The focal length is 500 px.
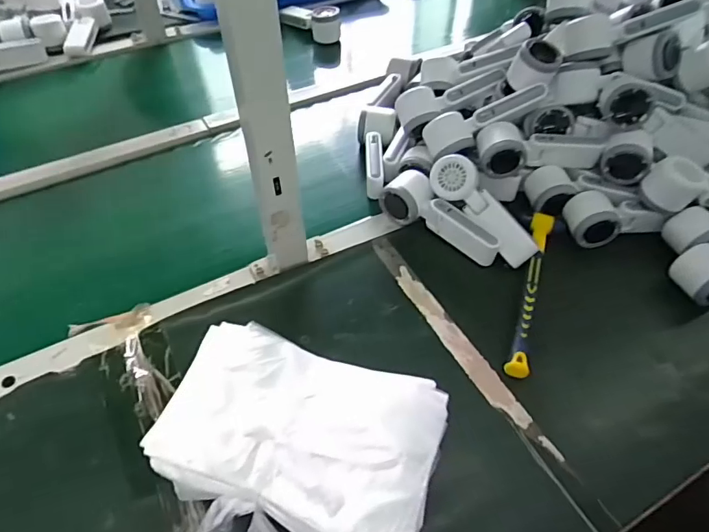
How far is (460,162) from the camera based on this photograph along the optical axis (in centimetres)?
62.4

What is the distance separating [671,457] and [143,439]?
48.6 centimetres

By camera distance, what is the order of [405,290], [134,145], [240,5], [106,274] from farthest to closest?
[134,145] > [106,274] > [405,290] > [240,5]

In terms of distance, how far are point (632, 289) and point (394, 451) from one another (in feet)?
1.217

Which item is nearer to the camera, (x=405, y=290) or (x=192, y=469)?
(x=192, y=469)

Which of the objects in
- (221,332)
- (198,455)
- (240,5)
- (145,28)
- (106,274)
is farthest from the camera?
(145,28)

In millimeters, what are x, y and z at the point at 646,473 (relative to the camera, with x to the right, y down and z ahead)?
(289, 205, 497)

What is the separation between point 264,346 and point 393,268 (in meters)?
0.208

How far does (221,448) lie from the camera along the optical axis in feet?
1.405

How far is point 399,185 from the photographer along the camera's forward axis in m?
0.661

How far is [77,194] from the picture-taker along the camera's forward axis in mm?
724

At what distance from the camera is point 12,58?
0.916 m

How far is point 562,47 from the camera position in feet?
2.248

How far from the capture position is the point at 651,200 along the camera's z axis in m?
0.626

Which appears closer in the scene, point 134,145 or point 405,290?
point 405,290

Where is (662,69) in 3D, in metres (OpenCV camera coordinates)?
(0.397, -0.254, 0.647)

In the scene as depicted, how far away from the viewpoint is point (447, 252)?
0.659 meters

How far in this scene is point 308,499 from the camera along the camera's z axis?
0.406 meters

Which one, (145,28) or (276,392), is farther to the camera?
(145,28)

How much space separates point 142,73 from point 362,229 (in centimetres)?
71.2

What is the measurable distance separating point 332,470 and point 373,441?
0.139 feet

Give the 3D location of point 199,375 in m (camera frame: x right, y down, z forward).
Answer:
(-0.143, 0.101, 0.461)

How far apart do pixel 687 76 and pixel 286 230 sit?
585 millimetres
